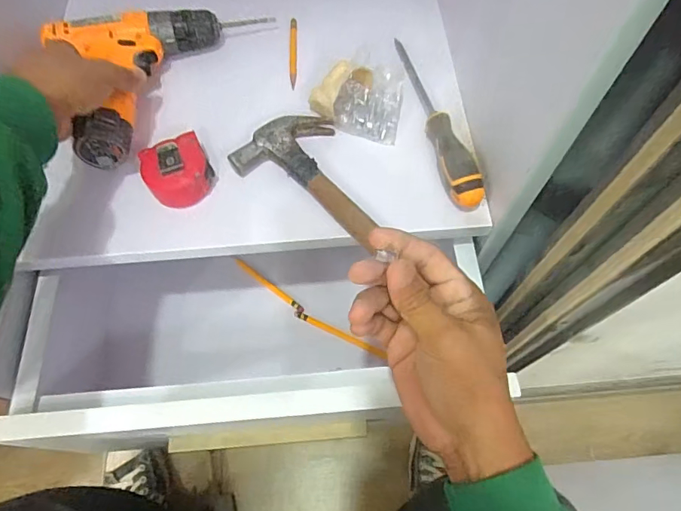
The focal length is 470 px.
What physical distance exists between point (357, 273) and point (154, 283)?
0.37 metres

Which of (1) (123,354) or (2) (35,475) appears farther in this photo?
(2) (35,475)

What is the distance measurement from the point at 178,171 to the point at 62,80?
0.371 ft

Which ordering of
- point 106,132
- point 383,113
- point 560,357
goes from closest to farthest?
point 106,132 → point 383,113 → point 560,357

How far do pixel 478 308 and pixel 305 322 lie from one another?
0.999 ft

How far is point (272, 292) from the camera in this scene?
60.5 centimetres

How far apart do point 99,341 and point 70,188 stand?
19.0 centimetres

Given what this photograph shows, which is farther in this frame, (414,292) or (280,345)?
(280,345)

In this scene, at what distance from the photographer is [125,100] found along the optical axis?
47.1 cm

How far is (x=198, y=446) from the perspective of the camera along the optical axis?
18.80 inches

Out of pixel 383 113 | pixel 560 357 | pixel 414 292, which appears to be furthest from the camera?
pixel 560 357

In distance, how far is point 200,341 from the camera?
59.7cm

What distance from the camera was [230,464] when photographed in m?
0.84

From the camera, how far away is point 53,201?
477 millimetres

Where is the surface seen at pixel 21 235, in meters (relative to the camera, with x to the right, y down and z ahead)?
(-0.227, -0.014, 0.335)

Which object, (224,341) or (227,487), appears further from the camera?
(227,487)

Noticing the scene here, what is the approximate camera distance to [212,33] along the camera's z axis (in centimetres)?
53.5

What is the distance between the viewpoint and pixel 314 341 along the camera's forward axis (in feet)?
1.89

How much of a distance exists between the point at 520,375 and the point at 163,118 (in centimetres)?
65.4

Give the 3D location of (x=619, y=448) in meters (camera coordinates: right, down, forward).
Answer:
(0.511, 0.354, 0.863)

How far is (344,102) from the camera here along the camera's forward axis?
480 mm

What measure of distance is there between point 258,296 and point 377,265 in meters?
0.32

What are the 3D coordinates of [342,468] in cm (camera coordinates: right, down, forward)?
(0.3, 38.2, 84.7)
